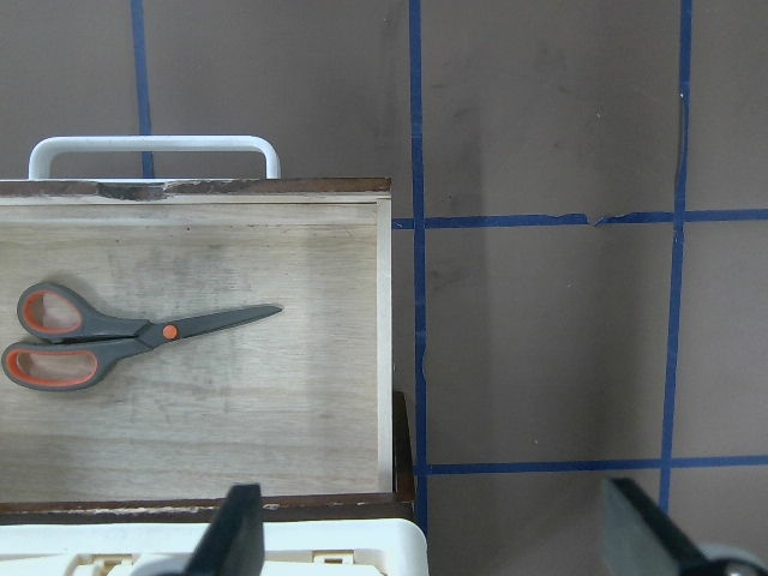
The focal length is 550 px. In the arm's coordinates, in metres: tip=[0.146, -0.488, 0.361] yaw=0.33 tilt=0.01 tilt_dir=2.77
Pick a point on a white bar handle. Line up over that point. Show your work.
White bar handle: at (49, 149)
Where the gripper would land: (405, 318)
Offset right in the image: about -0.239 m
Offset up in the image: about 0.137 m
Image right, in the arm's axes = (cos(yaw), sin(yaw)) = (cos(0.33), sin(0.33)) = (0.946, 0.324)
Image up, in the arm's axes = (-sin(yaw), cos(yaw)) = (-0.324, 0.946)
Move = offset right * image right + offset up * image up = -0.239 * (0.946, 0.324) + 0.137 * (-0.324, 0.946) = (-0.270, 0.052) m
New position = tip + move = (0.146, -0.488) + (-0.270, 0.052) = (-0.124, -0.436) m
Length of the move = sqrt((-0.270)^2 + 0.052^2) = 0.275 m
Lined up before the move (within 0.02 m)? 0.275 >= 0.02, so no
